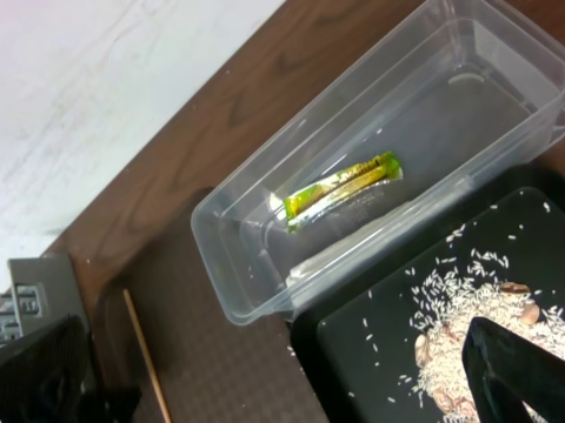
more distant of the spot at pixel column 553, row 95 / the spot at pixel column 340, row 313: the spot at pixel column 340, row 313
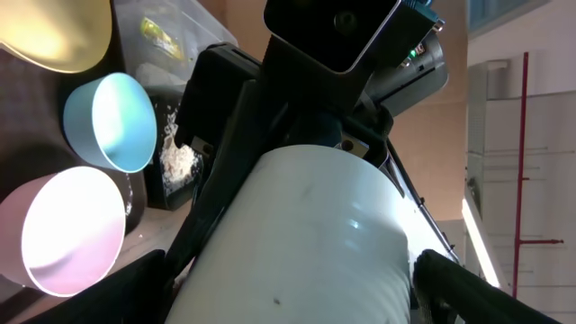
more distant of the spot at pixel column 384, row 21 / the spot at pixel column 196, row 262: the spot at pixel column 384, row 21
